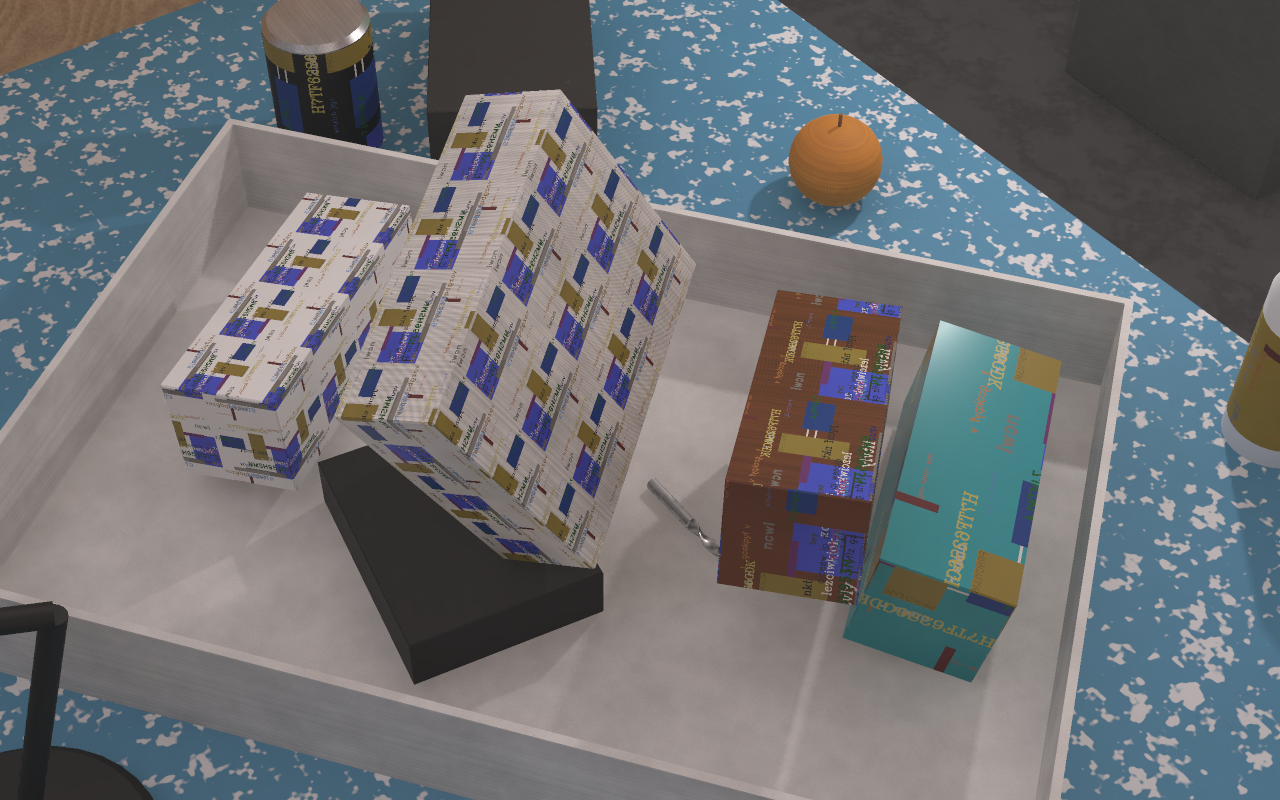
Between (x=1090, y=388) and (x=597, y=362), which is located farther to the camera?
(x=1090, y=388)

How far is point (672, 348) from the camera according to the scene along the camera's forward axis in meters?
1.154

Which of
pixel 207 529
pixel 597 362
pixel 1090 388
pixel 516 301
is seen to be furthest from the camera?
pixel 1090 388

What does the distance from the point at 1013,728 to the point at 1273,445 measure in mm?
266

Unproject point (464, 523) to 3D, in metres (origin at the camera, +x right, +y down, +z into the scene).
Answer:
(-0.094, 0.066, 0.952)

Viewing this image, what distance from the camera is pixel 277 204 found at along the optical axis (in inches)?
48.59

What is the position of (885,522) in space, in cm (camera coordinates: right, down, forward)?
(13.2, 6.6, 96.2)

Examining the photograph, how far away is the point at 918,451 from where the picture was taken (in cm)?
98.0

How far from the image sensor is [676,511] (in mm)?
1052

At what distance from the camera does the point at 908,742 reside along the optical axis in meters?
0.952

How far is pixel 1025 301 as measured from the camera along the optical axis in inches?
43.50

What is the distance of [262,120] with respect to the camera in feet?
4.316

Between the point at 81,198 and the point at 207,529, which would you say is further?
the point at 81,198

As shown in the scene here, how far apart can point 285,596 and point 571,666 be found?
6.69 inches

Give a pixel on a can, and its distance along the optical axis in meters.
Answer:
[323, 69], 1.205 meters

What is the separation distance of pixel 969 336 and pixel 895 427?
0.090 metres

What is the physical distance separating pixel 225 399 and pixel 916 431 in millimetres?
387

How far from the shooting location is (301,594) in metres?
1.014
